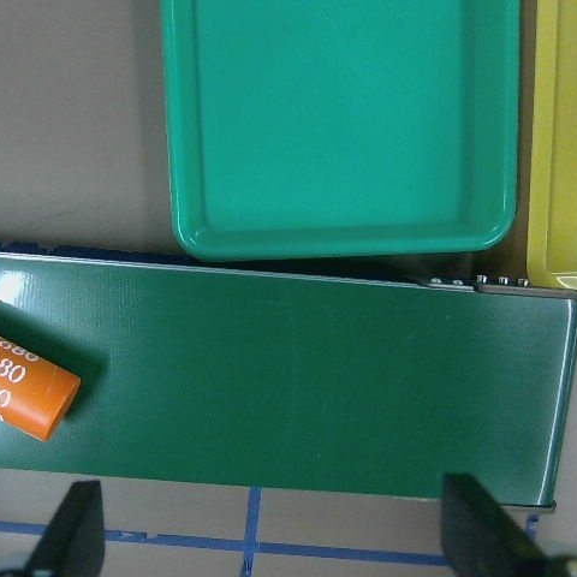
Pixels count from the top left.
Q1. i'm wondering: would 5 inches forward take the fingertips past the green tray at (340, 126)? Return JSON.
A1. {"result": false}

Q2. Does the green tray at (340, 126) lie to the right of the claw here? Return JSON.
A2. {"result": true}

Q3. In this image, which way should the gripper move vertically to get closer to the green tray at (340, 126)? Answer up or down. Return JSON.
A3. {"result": "up"}

